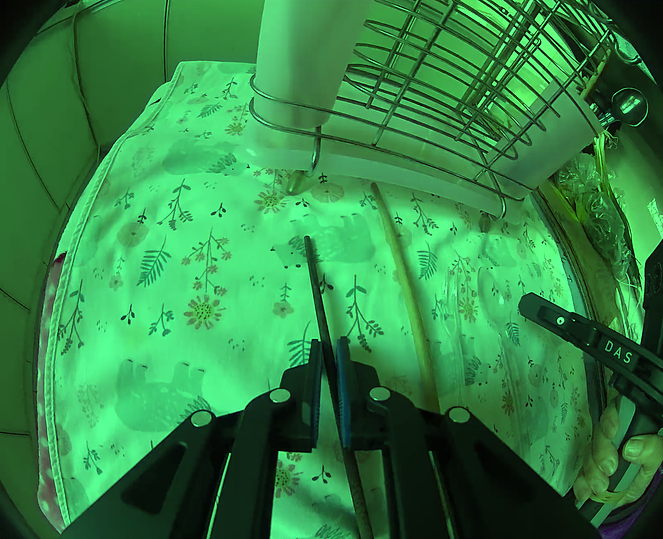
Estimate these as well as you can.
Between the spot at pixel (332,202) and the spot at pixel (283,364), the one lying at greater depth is the spot at pixel (332,202).
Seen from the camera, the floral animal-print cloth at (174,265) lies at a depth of 12.6 centimetres.
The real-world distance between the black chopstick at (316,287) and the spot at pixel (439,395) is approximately 10.0 centimetres.
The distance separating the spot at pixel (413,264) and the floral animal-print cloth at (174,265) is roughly 15.2 centimetres.
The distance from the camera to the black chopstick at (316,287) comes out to 14.4 centimetres.
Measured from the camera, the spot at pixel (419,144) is 17.5 centimetres away.
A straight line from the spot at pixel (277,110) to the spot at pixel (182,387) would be 16.5 centimetres long.
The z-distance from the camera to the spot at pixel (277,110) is 13.0 centimetres.
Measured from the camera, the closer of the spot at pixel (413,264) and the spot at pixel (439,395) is the spot at pixel (439,395).
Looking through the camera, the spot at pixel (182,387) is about 10.2 centimetres away.
